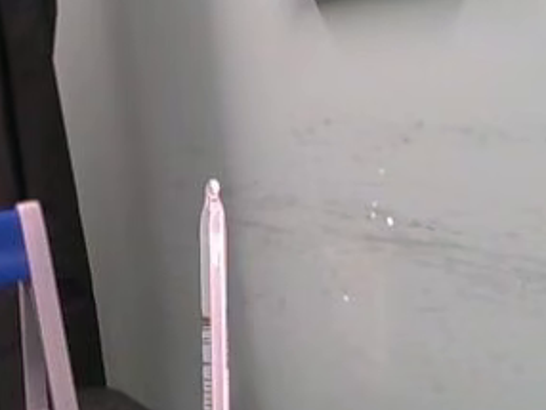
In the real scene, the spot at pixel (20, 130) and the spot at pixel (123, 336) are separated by 65 centimetres, point to point.
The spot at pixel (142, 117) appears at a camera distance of 132 centimetres.
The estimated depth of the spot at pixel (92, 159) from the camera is 151 centimetres.
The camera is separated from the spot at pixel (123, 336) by 155 centimetres.
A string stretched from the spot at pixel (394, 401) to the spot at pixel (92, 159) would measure 83 centimetres.
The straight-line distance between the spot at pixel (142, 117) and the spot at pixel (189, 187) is 18 centimetres.
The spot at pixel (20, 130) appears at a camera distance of 102 centimetres.
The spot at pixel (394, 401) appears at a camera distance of 96 centimetres.
